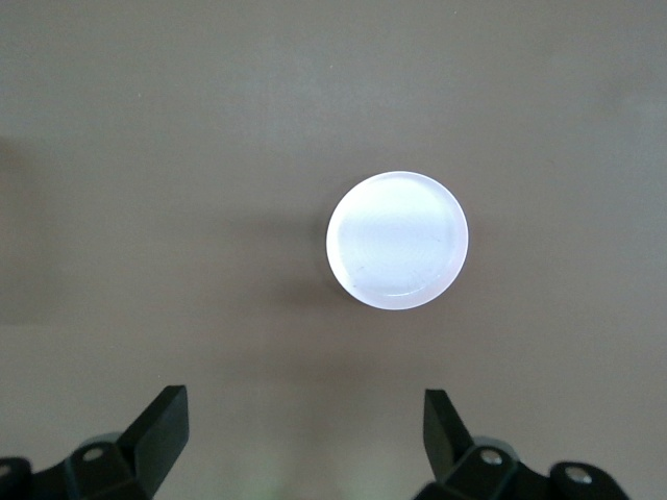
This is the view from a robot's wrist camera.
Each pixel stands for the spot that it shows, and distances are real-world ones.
[request] I'd like to know the distance between point [508, 148] and point [35, 470]. Tell me briefly.
[reply] The distance of point [508, 148] from point [35, 470] is about 84.8 cm.
[request] Determine whether point [35, 470] is positioned farther from the camera than point [360, 120]. Write 1 for yes and 0 for no.
[reply] 1
[request] Report the depth value at point [582, 175]. Tell me briefly.
[reply] Measured from the camera, point [582, 175] is 52.4 cm away.
[request] Say the depth of point [508, 148]. Tell me briefly.
[reply] The distance between the lens and point [508, 148] is 51.6 cm.
[request] Is point [645, 48] nearer the camera than point [293, 480] is? Write 1 for yes and 0 for no.
[reply] 1
